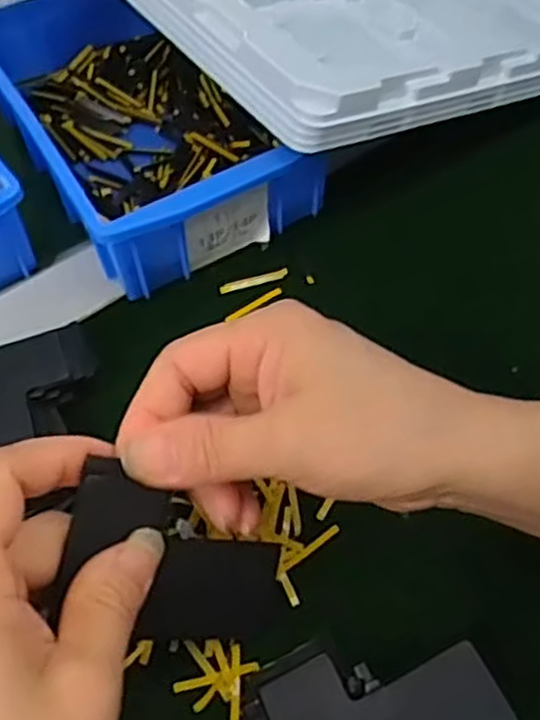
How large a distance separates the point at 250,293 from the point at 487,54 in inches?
7.23

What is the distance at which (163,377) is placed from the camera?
0.25m

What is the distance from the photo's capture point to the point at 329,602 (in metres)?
0.30

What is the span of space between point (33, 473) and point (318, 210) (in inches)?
9.45

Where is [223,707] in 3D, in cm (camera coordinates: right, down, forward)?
(-1.7, 13.0, 28.4)

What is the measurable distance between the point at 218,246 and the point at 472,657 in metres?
0.23

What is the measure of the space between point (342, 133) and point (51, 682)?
25.1cm

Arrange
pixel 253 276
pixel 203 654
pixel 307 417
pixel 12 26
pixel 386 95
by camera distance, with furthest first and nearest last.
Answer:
pixel 12 26, pixel 253 276, pixel 386 95, pixel 203 654, pixel 307 417

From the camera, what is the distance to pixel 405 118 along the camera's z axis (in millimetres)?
361

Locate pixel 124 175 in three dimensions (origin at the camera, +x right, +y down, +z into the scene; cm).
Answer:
(-8.4, -10.7, 42.2)

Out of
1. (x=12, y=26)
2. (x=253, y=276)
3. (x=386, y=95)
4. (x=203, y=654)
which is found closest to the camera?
(x=203, y=654)

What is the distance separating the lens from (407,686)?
0.26 m

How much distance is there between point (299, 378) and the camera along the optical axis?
231 mm

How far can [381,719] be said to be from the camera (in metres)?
0.26

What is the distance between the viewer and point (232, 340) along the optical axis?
24.4 centimetres

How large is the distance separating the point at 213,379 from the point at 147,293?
0.463ft

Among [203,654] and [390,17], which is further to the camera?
[390,17]

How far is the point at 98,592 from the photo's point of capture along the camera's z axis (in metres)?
0.22

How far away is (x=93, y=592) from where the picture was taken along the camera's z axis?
0.22 m

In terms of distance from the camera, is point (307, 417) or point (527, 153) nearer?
point (307, 417)

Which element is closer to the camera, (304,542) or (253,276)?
(304,542)

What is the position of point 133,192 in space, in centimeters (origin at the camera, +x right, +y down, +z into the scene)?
(-7.7, -9.5, 41.2)

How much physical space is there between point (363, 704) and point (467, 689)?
0.04 m
